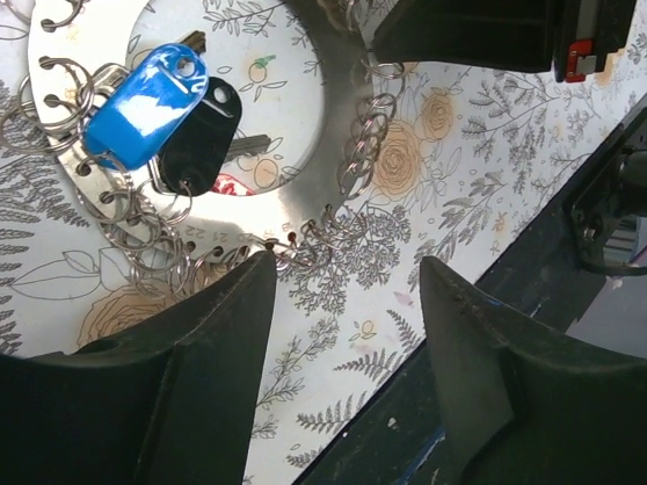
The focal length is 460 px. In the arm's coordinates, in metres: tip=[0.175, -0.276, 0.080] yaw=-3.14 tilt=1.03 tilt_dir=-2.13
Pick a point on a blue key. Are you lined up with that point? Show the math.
Blue key: at (157, 96)
Where the gripper would land, going straight down: (253, 245)
Offset right in the image ≈ -0.044 m
Offset up in the image ≈ 0.055 m
Image right, in the arm's axes = (cos(yaw), sin(yaw)) = (cos(-3.14), sin(-3.14)) = (-1.000, -0.002)
Image up, in the arm's axes = (-sin(yaw), cos(yaw)) = (0.002, -1.000)
Move = offset right × image right + offset up × image up = -0.044 × (-1.000, -0.002) + 0.055 × (0.002, -1.000) = (0.044, -0.055) m
New position = tip + move = (0.175, -0.276) + (0.044, -0.055) = (0.219, -0.331) m
Distance to move = √(0.044² + (-0.055)²) = 0.070 m
Lined up (within 0.02 m)? 0.070 ≥ 0.02, so no
